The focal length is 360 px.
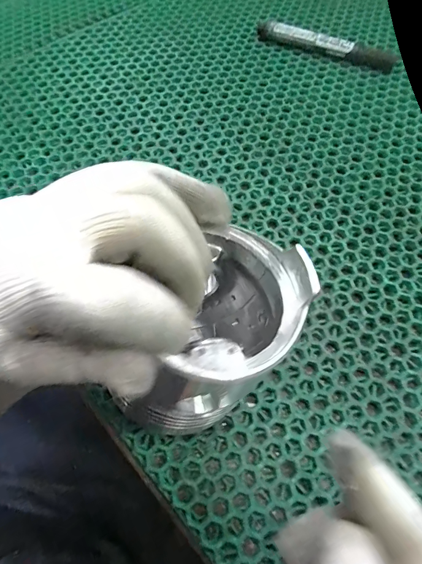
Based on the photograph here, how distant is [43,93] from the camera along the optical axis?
0.35 metres

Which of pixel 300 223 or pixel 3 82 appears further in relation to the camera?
pixel 3 82

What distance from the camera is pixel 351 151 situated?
312mm

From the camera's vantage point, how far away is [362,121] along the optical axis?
0.33 m

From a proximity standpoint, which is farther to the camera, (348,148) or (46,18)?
(46,18)

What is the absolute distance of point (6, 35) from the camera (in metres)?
0.39

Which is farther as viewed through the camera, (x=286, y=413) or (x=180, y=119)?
(x=180, y=119)

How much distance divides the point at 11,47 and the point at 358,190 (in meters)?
0.39

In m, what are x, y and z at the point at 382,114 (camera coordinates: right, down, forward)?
(0.160, -0.156, 0.333)

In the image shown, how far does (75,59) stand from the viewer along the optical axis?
37.1 centimetres

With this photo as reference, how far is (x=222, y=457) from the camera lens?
20.8cm

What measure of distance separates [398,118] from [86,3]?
37.5cm

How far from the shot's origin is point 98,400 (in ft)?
0.73

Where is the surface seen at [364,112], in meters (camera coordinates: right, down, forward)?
(0.144, -0.158, 0.334)

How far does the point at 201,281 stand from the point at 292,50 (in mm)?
346

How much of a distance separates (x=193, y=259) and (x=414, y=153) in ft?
0.90

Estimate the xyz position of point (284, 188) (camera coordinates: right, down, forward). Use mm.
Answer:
(60, -76, 294)

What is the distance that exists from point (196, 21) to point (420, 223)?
0.33 meters

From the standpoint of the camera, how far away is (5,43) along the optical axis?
0.38m

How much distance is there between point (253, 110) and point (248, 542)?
0.34 meters

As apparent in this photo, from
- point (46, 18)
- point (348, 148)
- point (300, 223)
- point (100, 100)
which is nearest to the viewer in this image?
point (300, 223)

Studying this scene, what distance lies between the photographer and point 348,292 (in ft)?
0.83

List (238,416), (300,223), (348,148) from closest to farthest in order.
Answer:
(238,416) < (300,223) < (348,148)
